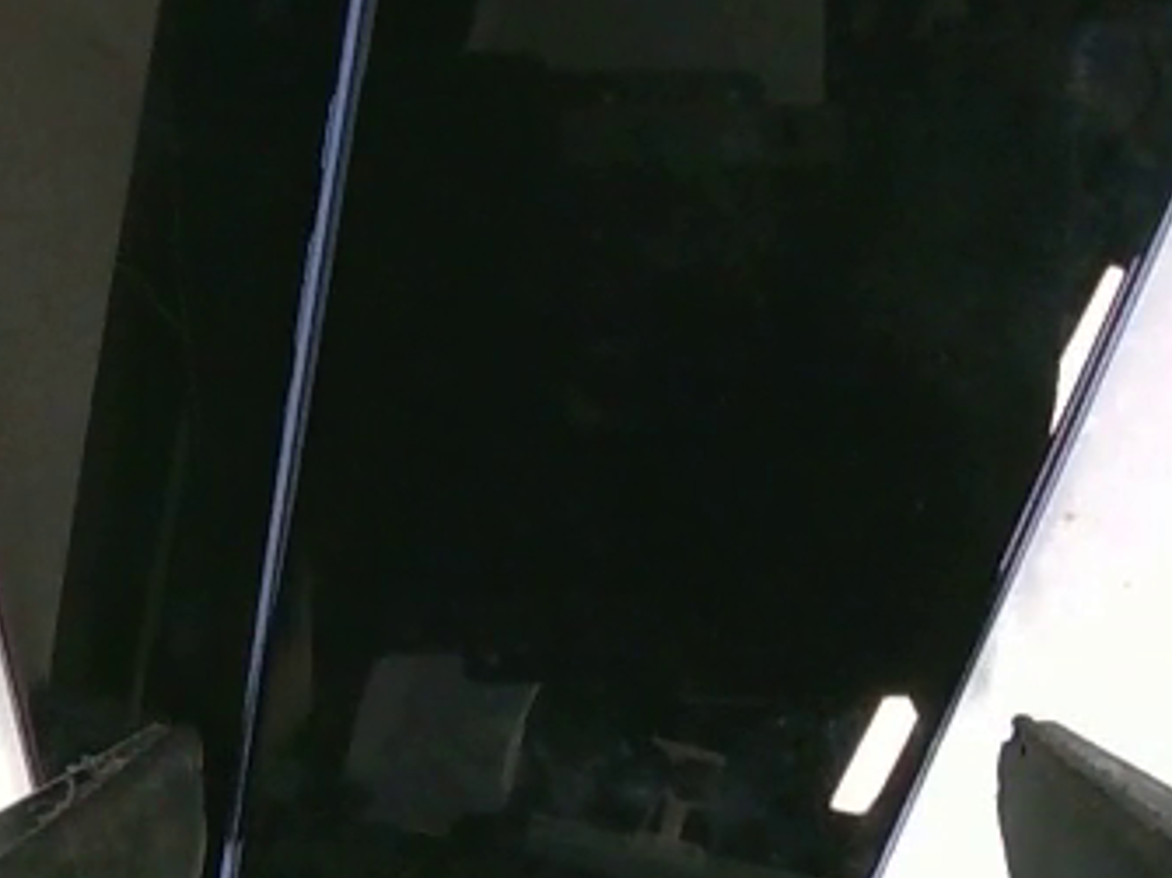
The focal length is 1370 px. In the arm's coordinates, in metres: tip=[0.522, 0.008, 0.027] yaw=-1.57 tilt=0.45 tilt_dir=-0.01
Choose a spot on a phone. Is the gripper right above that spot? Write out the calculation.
Phone: pixel (757, 134)
Going straight down, the gripper lands at: (587, 741)
Error right in the image ≈ 0.016 m
Error up in the image ≈ 0.063 m
Image right, in the arm's axes = (cos(yaw), sin(yaw)) = (cos(-1.57), sin(-1.57)) = (0.001, -1.000)
Image up, in the arm's axes = (-sin(yaw), cos(yaw)) = (1.000, 0.001)
Move = error right × image right + error up × image up = 0.016 × (0.001, -1.000) + 0.063 × (1.000, 0.001) = (0.063, -0.016) m
Target = tip + move = (0.522, 0.008) + (0.063, -0.016) = (0.585, -0.008) m
Length of the move = √(0.063² + (-0.016)²) = 0.065 m
Lined up (within 0.02 m)? 0.065 ≥ 0.02, so no
